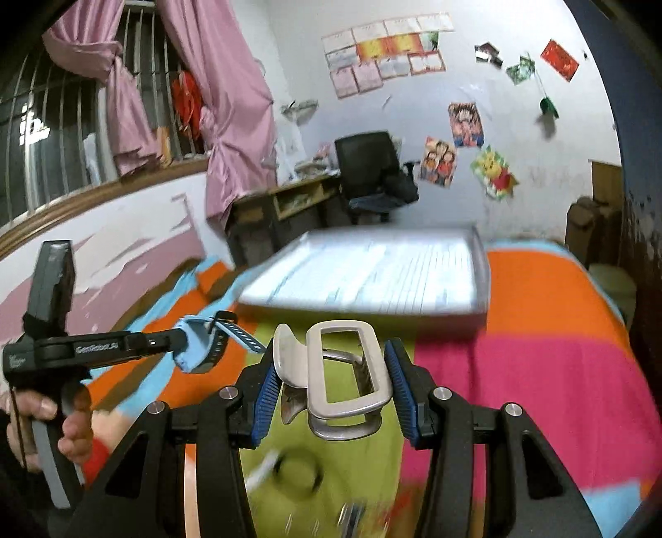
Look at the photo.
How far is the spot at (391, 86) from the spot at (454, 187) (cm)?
95.9 centimeters

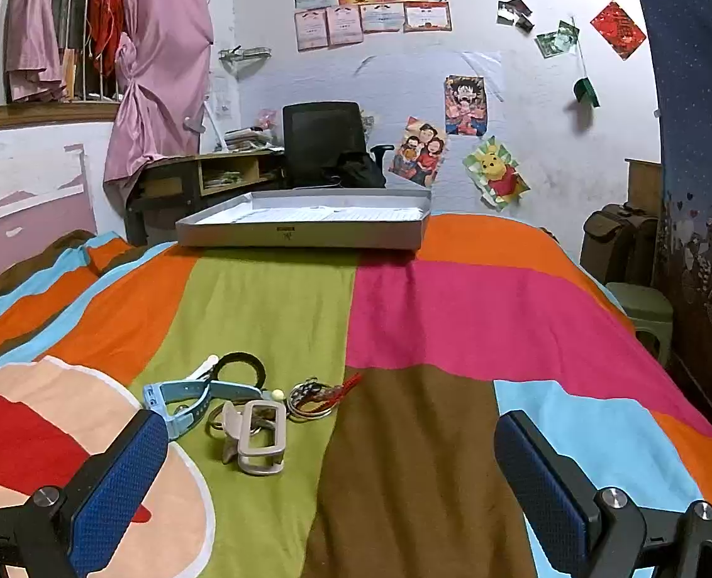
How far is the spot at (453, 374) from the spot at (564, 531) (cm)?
25.2 centimeters

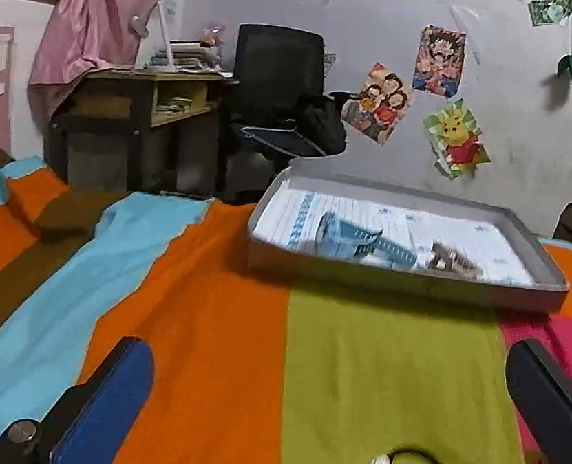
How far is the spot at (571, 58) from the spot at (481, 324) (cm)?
213.4 centimeters

